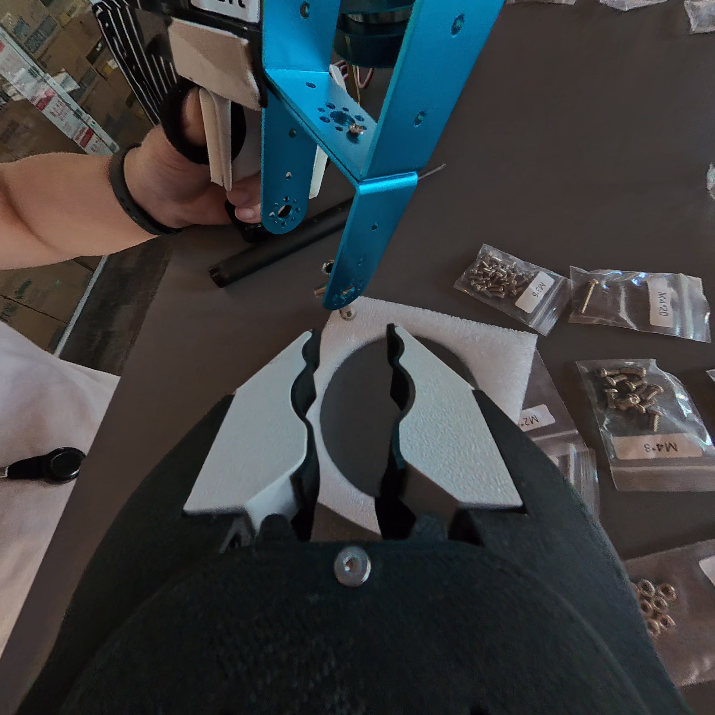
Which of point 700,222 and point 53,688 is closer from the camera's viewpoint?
point 53,688

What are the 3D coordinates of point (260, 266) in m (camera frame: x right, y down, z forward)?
(-0.074, -0.069, 0.228)

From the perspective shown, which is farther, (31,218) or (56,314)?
(56,314)

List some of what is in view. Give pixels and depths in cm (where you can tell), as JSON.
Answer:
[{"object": "small silver fastener", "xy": [346, 312]}, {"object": "dark table", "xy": [561, 155], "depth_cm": 21.3}, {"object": "white foam", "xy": [464, 340], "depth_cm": 16.5}, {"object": "screw", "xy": [356, 129], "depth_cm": 9.2}]

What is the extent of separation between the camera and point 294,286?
220 mm

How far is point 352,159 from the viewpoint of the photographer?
3.42 inches

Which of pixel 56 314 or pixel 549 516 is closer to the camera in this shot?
pixel 549 516

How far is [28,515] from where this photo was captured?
0.795 ft

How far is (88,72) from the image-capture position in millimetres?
2052

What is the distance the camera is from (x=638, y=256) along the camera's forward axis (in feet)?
0.574

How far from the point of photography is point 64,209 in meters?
0.277

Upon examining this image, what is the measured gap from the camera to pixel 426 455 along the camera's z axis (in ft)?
0.243

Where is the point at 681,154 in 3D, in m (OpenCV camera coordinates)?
(0.209, -0.130, 0.193)

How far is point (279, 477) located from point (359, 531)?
10.5cm

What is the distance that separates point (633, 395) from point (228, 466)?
0.179m

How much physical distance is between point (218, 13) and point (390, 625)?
0.843 feet

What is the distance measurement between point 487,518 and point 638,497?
0.127 m

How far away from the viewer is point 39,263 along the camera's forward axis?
33.2 centimetres
